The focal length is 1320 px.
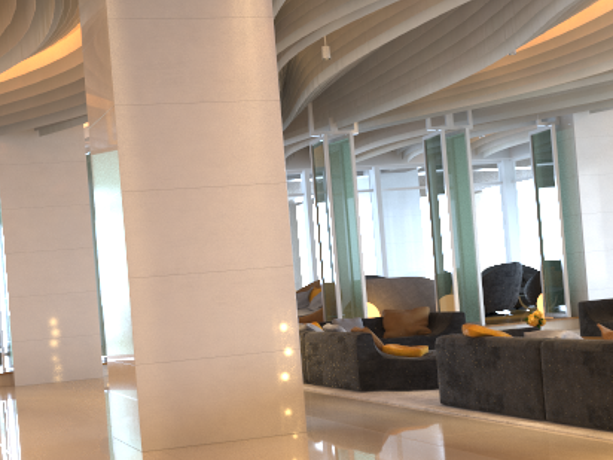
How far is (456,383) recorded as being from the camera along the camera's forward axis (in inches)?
412

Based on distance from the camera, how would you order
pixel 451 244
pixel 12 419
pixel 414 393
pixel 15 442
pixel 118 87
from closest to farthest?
pixel 118 87 → pixel 15 442 → pixel 414 393 → pixel 12 419 → pixel 451 244

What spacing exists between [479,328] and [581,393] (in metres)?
1.69

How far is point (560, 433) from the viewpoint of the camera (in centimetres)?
853

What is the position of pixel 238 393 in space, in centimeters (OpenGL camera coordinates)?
(-50, -121, -970)

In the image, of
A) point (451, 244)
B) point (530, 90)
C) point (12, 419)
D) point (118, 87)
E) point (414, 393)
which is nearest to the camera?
point (118, 87)

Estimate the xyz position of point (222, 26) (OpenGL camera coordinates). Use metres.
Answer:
(-0.62, 1.51, -9.84)

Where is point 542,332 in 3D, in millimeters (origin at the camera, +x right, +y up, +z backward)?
(1738, -757, -9683)

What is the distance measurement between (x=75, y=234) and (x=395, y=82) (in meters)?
5.05

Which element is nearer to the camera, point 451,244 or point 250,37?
point 250,37

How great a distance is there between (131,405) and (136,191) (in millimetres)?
1584

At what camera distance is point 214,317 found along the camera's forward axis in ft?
31.8

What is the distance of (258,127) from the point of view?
32.4 feet

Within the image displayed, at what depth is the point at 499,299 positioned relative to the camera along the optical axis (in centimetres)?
2470

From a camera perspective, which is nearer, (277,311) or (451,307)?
(277,311)

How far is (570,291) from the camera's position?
21975 millimetres

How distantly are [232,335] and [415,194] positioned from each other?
64.0ft

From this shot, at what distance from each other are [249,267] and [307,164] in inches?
707

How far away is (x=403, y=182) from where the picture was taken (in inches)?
1137

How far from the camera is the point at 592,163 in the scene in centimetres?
2161

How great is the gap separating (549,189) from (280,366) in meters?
13.1

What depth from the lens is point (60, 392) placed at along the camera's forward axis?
54.4ft

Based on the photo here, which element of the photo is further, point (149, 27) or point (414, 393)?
point (414, 393)
